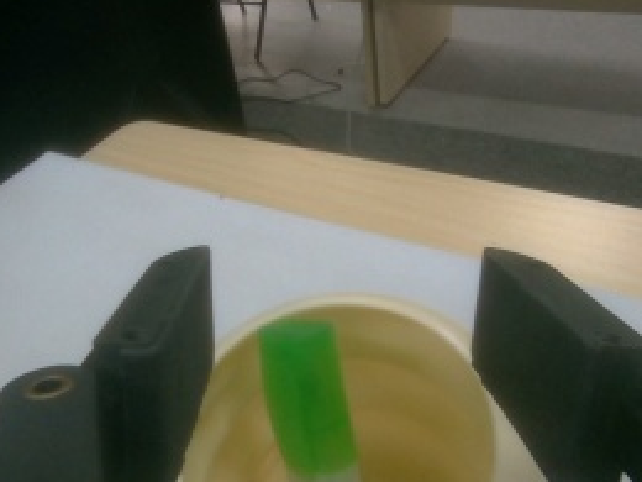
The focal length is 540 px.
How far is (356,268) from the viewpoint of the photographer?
0.313 meters

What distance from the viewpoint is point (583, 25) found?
202.9 cm

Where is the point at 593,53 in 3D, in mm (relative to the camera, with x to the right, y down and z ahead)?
(927, -639, 1876)

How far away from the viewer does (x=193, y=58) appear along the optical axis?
1.189 metres

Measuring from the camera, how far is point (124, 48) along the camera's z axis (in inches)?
40.29

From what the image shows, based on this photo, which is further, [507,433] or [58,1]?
[58,1]

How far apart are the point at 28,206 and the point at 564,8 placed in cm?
138.3

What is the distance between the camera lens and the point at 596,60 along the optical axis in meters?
1.834

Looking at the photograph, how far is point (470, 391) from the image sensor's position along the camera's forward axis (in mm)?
143

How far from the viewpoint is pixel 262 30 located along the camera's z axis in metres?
2.353

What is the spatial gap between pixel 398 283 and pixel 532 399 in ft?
0.710

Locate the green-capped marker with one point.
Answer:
[309,409]

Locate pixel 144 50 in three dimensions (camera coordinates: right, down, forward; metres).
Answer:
(-0.356, -0.383, 1.069)

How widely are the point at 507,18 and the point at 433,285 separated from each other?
85.94 inches

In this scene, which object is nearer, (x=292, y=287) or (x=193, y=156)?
(x=292, y=287)

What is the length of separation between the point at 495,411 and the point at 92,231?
32.2 cm

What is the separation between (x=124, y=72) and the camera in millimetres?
1037

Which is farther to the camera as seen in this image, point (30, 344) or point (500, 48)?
point (500, 48)
